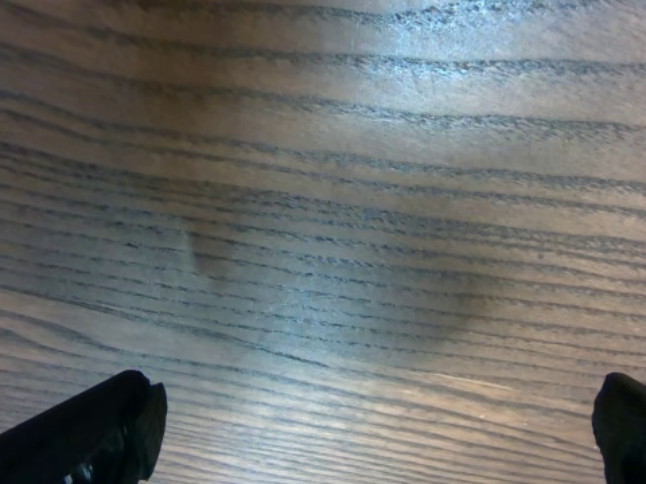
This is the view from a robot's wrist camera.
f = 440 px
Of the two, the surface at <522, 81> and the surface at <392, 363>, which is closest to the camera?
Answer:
The surface at <522, 81>, I think.
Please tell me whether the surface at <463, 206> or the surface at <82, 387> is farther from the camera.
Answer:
The surface at <82, 387>, by depth.
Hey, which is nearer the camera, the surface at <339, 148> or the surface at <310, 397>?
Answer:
The surface at <339, 148>.
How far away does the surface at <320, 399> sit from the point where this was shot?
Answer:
About 14.3 centimetres from the camera.
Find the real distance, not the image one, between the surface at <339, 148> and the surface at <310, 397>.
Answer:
Best guess: 8.2 centimetres.
